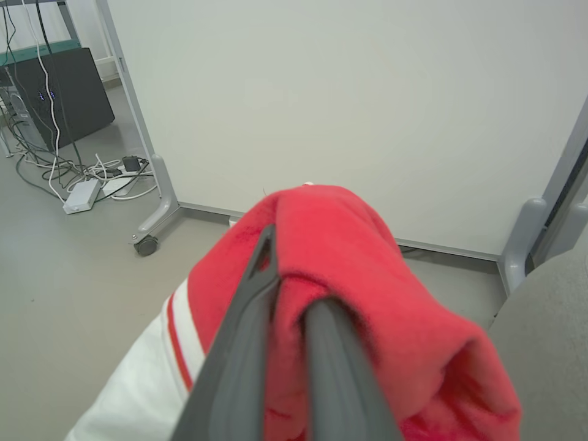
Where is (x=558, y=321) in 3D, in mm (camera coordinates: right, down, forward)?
(286, 109, 315)

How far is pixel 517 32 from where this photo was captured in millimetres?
462

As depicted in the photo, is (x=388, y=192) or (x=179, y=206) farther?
(x=179, y=206)

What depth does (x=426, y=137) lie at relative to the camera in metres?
0.60

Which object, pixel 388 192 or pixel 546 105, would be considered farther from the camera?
pixel 388 192

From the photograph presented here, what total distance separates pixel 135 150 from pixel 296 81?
4.153 ft

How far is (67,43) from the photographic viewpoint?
1524mm

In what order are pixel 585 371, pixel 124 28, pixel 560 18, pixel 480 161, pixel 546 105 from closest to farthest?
pixel 585 371 < pixel 560 18 < pixel 546 105 < pixel 480 161 < pixel 124 28

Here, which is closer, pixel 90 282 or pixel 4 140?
pixel 90 282

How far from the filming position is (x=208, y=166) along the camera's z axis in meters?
0.85

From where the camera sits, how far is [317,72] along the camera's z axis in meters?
0.60

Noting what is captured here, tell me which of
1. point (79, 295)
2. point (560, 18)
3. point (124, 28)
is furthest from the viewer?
point (79, 295)

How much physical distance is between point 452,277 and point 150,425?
0.81m

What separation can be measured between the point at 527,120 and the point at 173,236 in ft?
3.12

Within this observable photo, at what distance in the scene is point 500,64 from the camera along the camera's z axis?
0.49m

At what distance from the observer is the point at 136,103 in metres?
0.80

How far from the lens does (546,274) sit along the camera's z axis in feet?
1.25

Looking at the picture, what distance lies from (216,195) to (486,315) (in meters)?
0.77

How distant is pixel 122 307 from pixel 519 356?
80.9 cm

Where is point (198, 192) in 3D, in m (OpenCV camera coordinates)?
(-0.300, -0.088, 0.928)

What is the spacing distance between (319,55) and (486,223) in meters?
0.52

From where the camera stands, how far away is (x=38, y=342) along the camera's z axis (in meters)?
0.67

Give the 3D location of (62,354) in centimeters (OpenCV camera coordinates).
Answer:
(-51.9, 30.1, 64.6)
